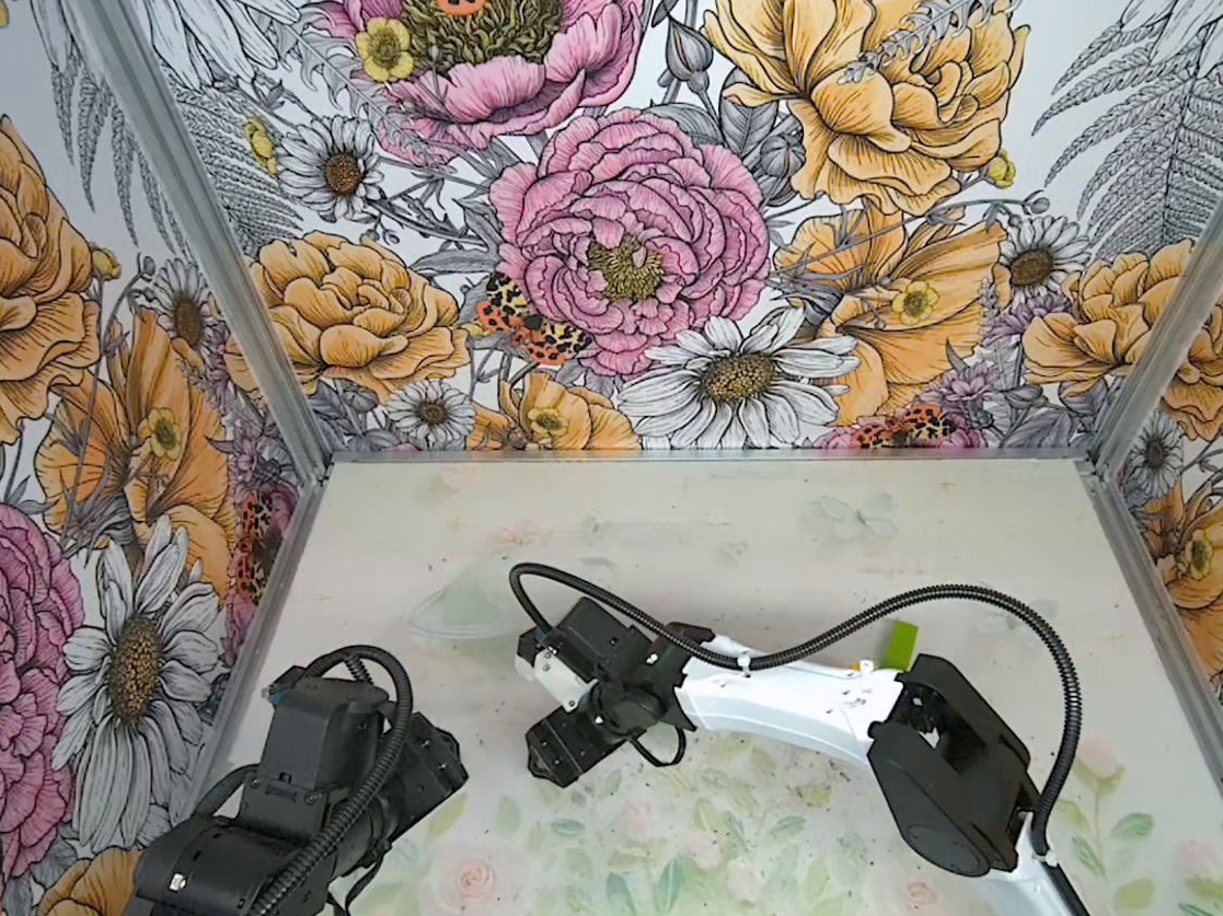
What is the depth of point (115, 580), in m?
0.835
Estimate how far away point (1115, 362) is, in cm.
115.6
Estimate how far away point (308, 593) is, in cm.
108.3
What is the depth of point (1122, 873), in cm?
86.6
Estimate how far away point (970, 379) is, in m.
1.182
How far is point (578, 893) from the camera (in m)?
0.841
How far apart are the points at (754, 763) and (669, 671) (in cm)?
31.9
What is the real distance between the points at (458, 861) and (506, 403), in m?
0.636
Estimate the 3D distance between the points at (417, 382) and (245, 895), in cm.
86.2
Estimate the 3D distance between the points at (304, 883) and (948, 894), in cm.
64.3
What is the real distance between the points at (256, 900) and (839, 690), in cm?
37.4
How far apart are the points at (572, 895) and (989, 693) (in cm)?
52.8
